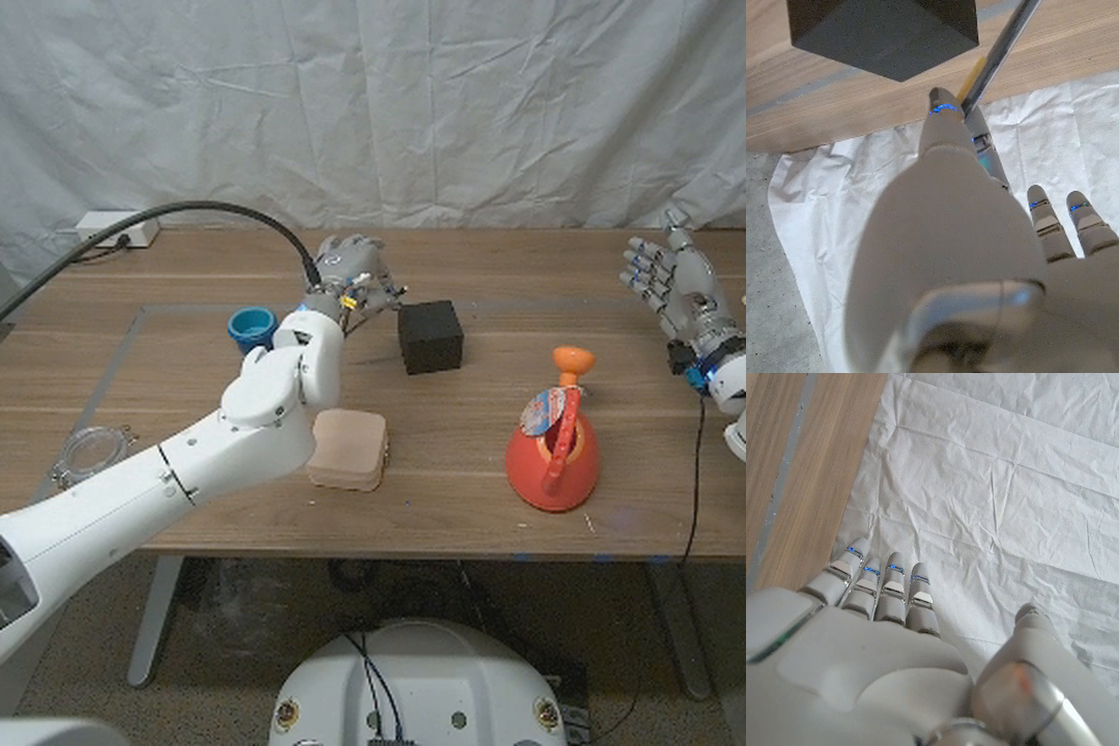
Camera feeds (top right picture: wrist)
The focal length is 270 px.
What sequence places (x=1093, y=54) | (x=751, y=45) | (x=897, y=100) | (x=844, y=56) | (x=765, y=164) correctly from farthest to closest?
(x=765, y=164)
(x=897, y=100)
(x=1093, y=54)
(x=751, y=45)
(x=844, y=56)

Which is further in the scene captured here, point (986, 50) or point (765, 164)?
point (765, 164)

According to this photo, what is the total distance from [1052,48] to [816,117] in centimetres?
45.7

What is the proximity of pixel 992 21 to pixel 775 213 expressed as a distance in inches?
28.90

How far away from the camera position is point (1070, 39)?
33.6cm

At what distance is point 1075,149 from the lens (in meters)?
0.463

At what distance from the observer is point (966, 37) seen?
190 millimetres

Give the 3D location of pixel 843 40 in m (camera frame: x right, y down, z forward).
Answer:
(-0.054, -0.084, 0.189)

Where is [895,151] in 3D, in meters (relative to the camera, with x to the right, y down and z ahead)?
(-0.084, -0.081, 0.712)

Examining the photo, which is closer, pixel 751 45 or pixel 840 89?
pixel 751 45

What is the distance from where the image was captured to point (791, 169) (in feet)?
2.777

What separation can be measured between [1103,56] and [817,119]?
0.539 metres

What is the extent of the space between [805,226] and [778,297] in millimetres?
207

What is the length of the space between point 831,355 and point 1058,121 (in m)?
0.872

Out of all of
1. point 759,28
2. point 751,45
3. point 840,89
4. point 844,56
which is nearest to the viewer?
point 844,56

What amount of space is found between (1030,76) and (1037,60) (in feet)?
0.171

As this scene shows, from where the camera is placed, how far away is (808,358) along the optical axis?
2.957 ft

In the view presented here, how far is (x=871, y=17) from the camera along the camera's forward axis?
0.167 meters

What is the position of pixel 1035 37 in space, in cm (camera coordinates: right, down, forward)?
(13.1, -17.5, 32.9)

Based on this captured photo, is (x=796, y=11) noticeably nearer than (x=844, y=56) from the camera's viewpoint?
Yes

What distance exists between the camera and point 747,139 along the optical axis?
720 mm

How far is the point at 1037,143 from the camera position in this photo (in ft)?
1.646

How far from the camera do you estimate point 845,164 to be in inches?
32.64
